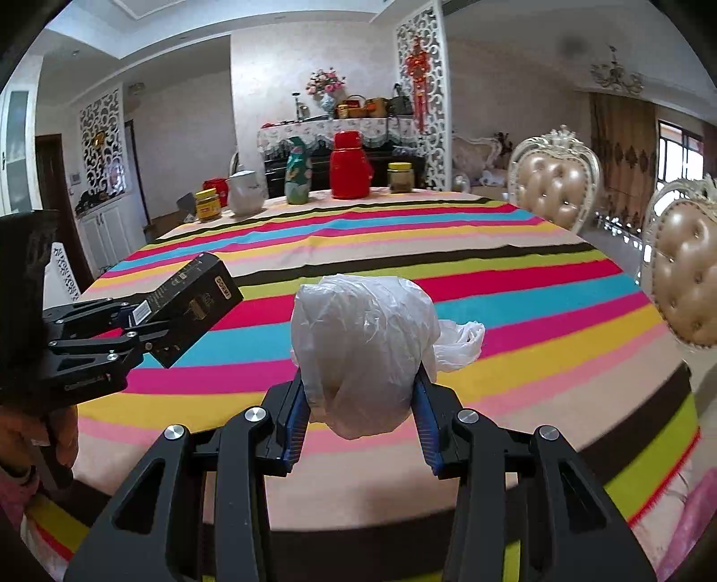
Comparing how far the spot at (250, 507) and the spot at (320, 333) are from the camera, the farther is the spot at (320, 333).
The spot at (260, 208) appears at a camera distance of 0.835 meters.
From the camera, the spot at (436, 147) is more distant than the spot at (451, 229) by 1.678 meters.
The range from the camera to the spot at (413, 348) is 0.101 meters.
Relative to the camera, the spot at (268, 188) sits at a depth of 2.346 meters.
